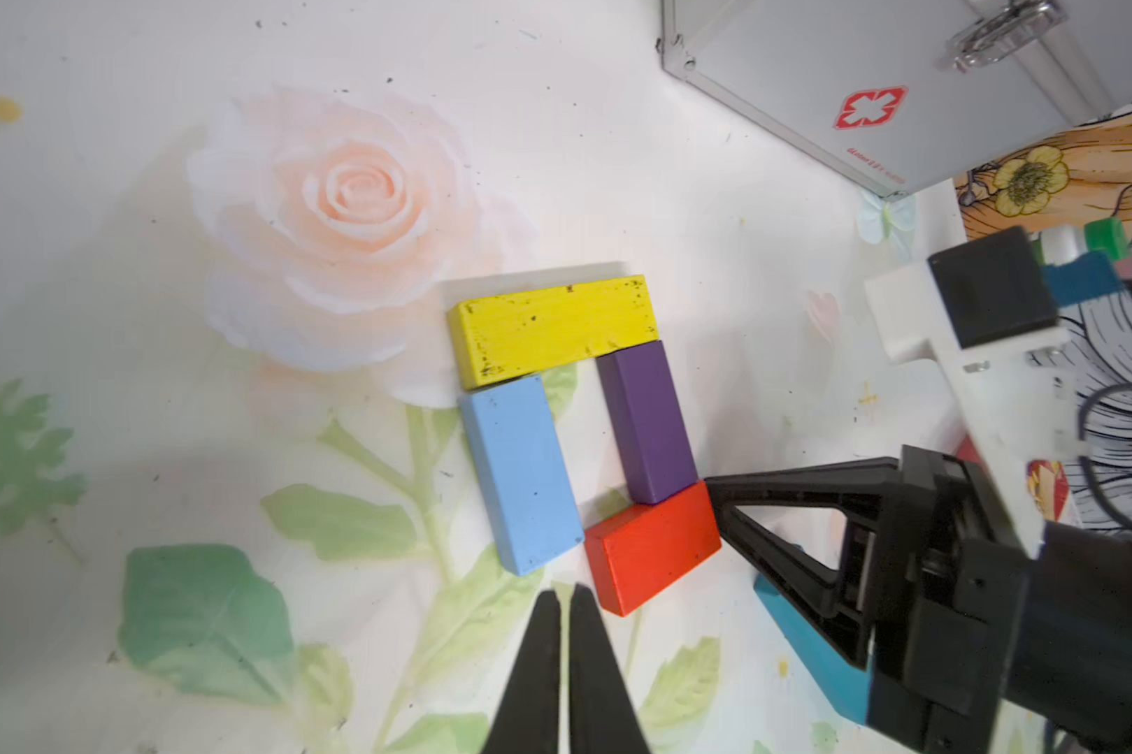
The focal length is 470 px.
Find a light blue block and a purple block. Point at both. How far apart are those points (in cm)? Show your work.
Light blue block: pixel (520, 473), depth ≈ 16.7 cm
Purple block: pixel (648, 422), depth ≈ 20.1 cm
Offset in the image plane ≈ 5.2 cm
Depth offset = 20.1 − 16.7 = 3.4 cm
Total distance = √(offset in the image plane² + depth offset²) = √(5.2² + 3.4²) = 6.2 cm
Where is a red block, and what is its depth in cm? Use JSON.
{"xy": [651, 544], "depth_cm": 19.1}
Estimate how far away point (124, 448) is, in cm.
12.4
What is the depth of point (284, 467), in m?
0.14
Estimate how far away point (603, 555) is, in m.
0.18
